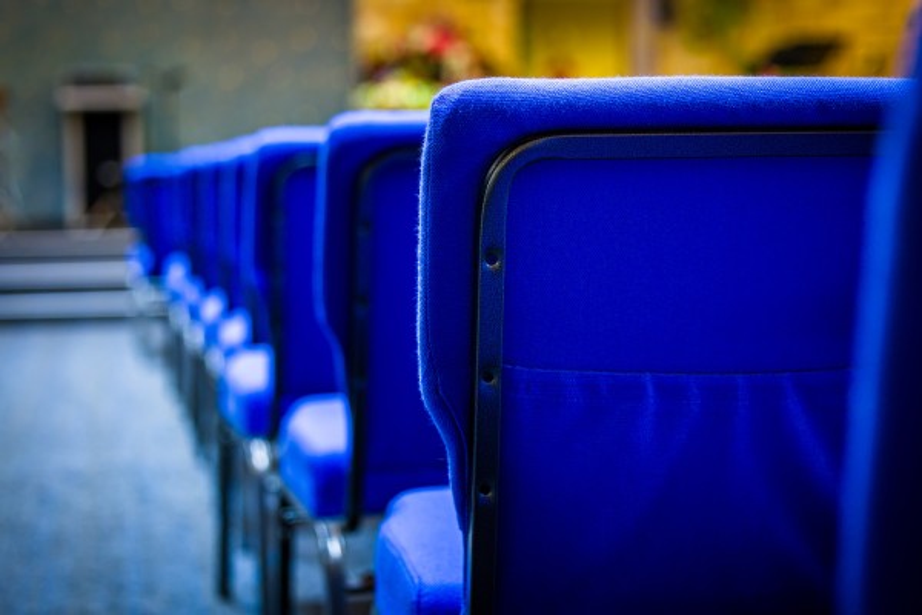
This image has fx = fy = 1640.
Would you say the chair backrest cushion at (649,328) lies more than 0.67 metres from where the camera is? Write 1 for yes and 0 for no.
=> 1
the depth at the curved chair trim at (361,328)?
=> Approximately 1.95 metres.
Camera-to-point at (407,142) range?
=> It's about 1.84 metres away.
